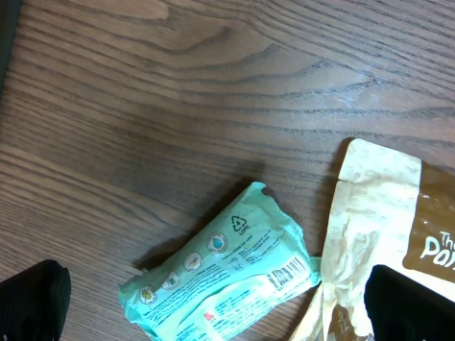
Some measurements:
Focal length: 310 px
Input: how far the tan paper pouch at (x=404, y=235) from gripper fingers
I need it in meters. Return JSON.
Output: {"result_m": 0.130}
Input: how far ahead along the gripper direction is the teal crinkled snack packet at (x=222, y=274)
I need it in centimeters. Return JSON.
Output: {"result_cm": 7.4}
